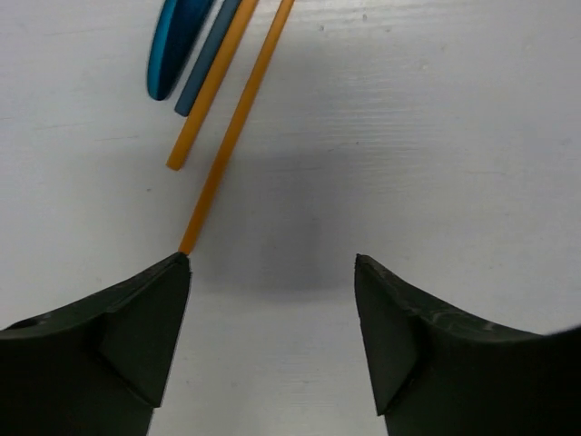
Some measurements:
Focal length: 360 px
(1) So if I just push forward from here, do I pass within 4 centimeters of the shiny blue utensil @ (182, 17)?
Solution: no
(2) does the thin blue stick @ (191, 85) fall within 7 centimeters of gripper tips
Solution: no
(3) In the approach direction, what's the distance between the fingertips and the shiny blue utensil @ (182, 17)? Report lengths in cm. Leave out the unit.
Solution: 7.7
